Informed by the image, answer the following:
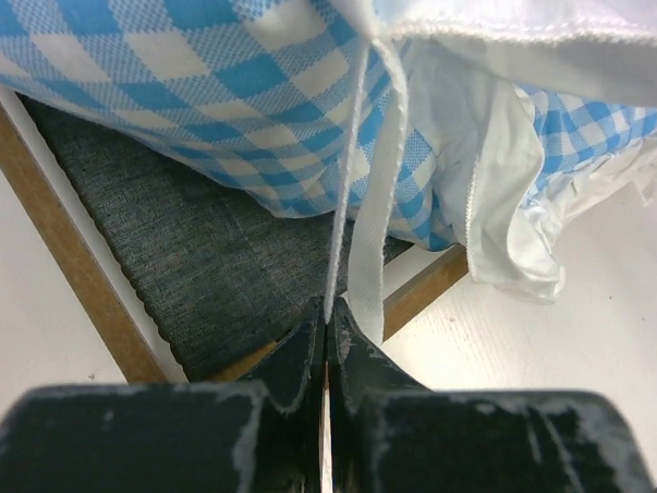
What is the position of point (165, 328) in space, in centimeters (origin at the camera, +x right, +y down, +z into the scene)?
(-6.0, 3.0, 15.6)

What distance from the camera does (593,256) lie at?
0.35 metres

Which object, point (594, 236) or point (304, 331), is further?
point (594, 236)

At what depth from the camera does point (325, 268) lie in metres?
0.20

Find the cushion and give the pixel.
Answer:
(229, 67)

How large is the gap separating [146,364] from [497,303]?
0.822ft

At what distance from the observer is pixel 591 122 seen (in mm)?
200

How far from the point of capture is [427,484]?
0.03 metres

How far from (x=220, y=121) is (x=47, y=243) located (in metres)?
0.07

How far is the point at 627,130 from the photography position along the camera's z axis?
21.1 centimetres

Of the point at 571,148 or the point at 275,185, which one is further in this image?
the point at 571,148

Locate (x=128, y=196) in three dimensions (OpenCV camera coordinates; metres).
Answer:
(-0.079, -0.020, 0.168)

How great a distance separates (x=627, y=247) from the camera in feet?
1.20

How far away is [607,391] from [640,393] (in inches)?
1.31

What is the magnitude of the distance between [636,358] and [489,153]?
29.3cm

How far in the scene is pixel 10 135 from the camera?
0.436 ft

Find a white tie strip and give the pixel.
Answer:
[341,214]

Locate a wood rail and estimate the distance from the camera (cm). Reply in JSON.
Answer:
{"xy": [65, 241], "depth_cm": 12.7}

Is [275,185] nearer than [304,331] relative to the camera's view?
No

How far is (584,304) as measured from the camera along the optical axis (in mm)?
329
